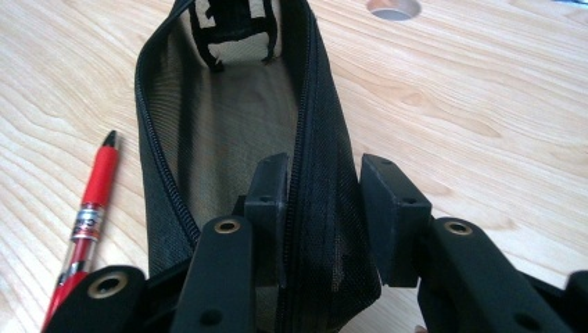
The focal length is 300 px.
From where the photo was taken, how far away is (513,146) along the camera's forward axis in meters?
0.182

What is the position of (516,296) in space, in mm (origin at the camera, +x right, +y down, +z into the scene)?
(36, 21, 49)

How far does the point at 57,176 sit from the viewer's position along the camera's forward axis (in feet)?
0.589

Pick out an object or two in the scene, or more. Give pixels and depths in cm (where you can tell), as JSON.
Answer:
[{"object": "red pen", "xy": [89, 214], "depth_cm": 15.4}, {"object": "black mesh pouch", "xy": [236, 139]}]

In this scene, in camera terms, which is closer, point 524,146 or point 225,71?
point 524,146

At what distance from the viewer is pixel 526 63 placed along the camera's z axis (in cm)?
22.6

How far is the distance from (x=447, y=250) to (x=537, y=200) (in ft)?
0.469

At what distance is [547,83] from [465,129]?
0.083 metres

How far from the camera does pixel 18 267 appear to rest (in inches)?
5.89

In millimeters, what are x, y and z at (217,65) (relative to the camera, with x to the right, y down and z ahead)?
(-56, -73, 220)

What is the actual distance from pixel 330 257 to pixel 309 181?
2.3cm

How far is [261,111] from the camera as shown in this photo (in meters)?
0.202

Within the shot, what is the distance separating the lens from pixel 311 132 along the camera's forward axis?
9.6cm

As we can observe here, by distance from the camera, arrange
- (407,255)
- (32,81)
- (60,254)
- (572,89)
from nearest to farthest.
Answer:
1. (407,255)
2. (60,254)
3. (572,89)
4. (32,81)

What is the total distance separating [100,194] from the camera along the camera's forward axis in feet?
0.533

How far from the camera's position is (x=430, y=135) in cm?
18.9

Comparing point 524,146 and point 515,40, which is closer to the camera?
point 524,146
